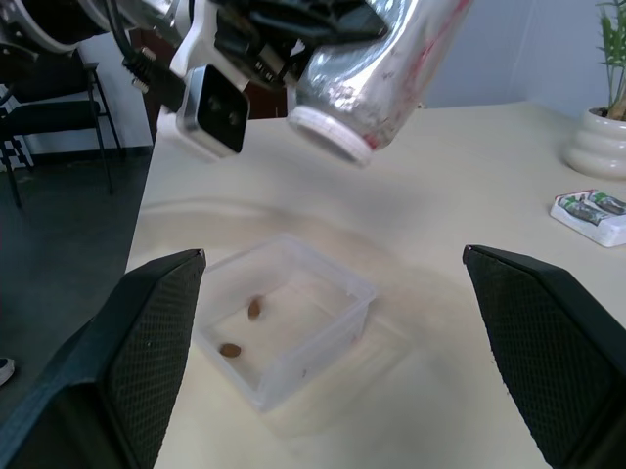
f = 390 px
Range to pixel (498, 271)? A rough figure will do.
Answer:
87 mm
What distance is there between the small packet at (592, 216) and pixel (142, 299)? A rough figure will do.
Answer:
459 mm
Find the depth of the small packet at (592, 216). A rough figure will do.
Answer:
392 mm
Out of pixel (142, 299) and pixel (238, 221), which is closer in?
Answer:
pixel (142, 299)
